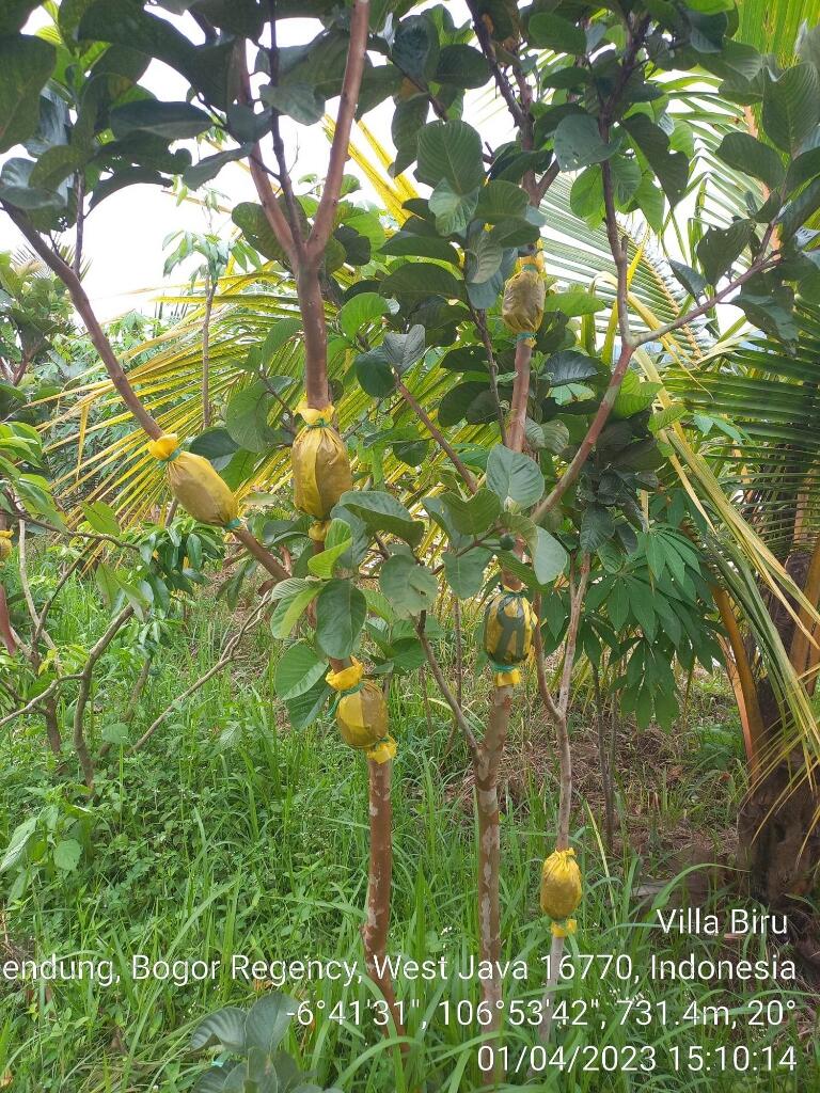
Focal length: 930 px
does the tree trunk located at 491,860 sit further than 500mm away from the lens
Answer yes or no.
Yes.
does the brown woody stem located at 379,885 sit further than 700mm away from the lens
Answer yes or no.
Yes.
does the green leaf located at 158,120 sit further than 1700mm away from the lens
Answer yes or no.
No.
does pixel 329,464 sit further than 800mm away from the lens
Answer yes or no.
Yes.
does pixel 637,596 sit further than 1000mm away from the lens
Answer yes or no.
Yes.
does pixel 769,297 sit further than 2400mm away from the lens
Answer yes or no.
No.
